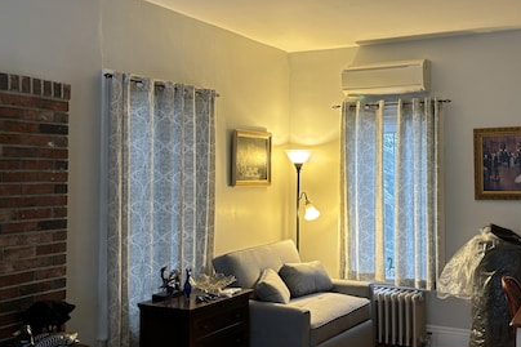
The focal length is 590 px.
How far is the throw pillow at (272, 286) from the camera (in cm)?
430.1
